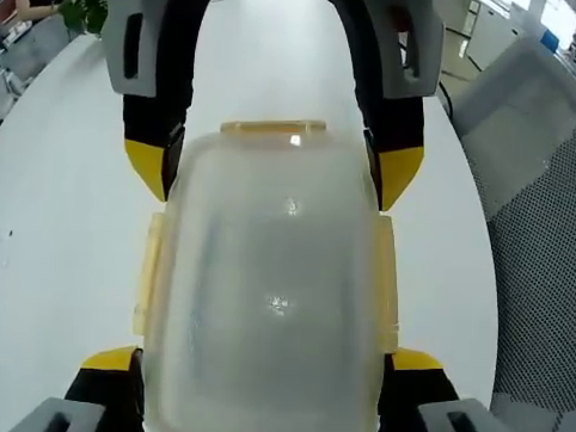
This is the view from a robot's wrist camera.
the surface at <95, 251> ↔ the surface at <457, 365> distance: 0.34 m
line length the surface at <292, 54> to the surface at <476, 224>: 0.31 m
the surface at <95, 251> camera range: 0.19 m
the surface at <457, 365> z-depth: 0.14 m
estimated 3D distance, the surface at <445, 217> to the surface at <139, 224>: 0.27 m
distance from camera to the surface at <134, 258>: 0.19 m
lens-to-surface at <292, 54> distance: 0.30 m
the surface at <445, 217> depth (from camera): 0.19 m
